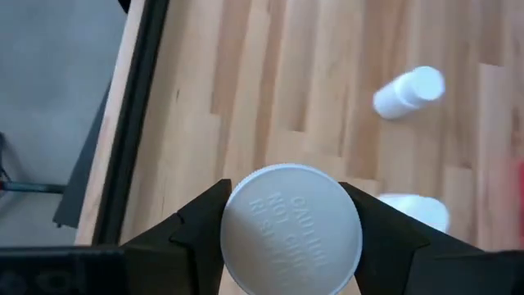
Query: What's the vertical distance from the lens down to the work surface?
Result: 29.9 cm.
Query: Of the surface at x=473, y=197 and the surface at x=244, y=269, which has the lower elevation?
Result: The surface at x=473, y=197.
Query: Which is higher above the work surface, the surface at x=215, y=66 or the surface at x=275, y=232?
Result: The surface at x=275, y=232.
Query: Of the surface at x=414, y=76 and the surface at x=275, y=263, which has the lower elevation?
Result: The surface at x=414, y=76.
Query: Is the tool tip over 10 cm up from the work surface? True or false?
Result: True.
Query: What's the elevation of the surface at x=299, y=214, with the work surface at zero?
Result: 21.9 cm.
